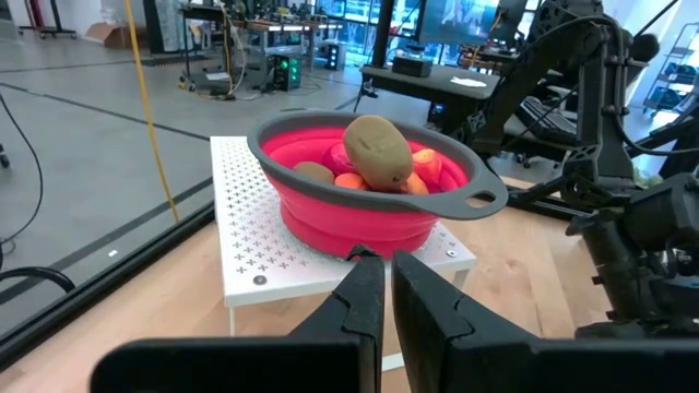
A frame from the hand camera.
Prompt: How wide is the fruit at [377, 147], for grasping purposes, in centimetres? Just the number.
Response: 4.6

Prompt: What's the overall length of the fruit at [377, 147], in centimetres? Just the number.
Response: 6.7

